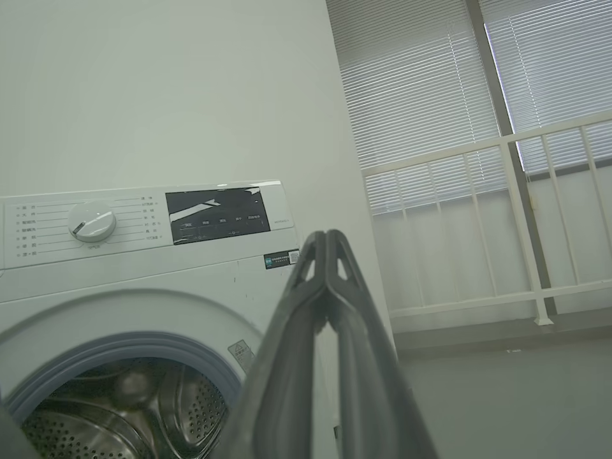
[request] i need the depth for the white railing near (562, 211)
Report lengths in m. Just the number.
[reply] 1.35
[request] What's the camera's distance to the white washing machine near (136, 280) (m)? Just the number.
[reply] 0.45
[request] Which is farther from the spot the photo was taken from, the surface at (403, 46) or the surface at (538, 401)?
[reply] surface at (403, 46)
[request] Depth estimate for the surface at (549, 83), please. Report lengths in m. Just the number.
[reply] 1.31
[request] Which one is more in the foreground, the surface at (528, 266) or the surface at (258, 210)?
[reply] surface at (258, 210)
